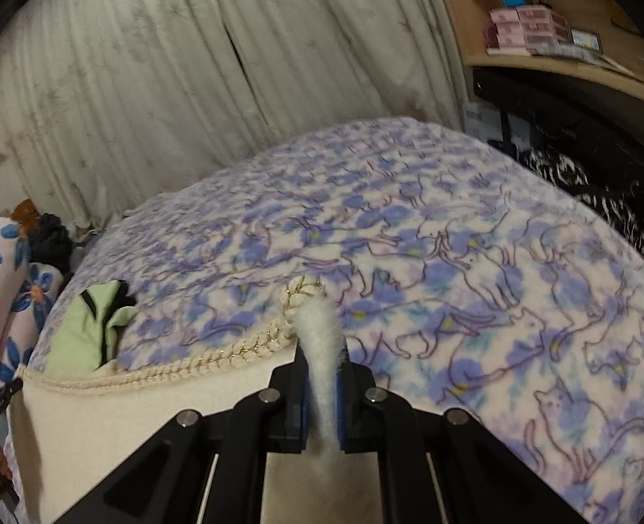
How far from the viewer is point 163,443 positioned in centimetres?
5.1

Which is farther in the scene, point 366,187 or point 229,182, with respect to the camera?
point 229,182

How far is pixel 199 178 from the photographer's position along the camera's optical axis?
3.722 ft

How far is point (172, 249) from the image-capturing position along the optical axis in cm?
53.6

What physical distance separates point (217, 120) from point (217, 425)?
1.204 meters

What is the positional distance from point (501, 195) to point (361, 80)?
0.893 meters

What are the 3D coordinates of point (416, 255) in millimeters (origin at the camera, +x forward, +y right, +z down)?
(328, 120, -9)

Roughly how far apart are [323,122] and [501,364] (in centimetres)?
111.3

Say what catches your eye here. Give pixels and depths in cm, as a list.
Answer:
- cat-print blanket (473,243): 31.2 cm

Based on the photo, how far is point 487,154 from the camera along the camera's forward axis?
47.4 cm

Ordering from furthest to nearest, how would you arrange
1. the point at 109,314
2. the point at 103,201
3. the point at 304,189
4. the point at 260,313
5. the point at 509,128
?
the point at 103,201 > the point at 509,128 > the point at 304,189 > the point at 109,314 > the point at 260,313

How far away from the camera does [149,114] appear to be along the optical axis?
880 millimetres

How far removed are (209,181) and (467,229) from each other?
2.932ft

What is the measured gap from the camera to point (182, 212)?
74.0 centimetres

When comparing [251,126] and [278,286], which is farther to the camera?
[251,126]

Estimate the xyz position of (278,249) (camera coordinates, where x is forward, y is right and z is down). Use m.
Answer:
(0.426, -0.070, -0.019)

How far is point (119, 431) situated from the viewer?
0.540 ft

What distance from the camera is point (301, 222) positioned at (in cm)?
46.5
